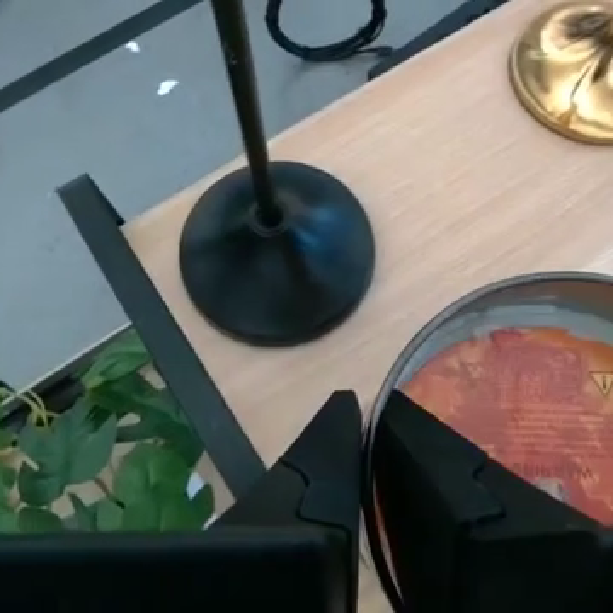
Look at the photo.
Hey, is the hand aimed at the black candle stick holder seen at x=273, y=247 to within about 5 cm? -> Yep.
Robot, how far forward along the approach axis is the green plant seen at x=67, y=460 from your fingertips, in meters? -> Ignoring sideways offset, the green plant seen at x=67, y=460 is ahead of the fingertips along the tool axis by 0.080 m.
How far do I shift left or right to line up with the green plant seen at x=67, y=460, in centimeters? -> Compared with the fingertips, the green plant seen at x=67, y=460 sits off to the side by 10.2 cm left.
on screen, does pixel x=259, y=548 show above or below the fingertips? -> In the camera image, pixel x=259, y=548 is below the fingertips.
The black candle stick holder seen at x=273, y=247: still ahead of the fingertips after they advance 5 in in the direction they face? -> Nope.
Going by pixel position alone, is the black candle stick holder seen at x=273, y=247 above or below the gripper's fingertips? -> In the picture, the black candle stick holder seen at x=273, y=247 is above the gripper's fingertips.
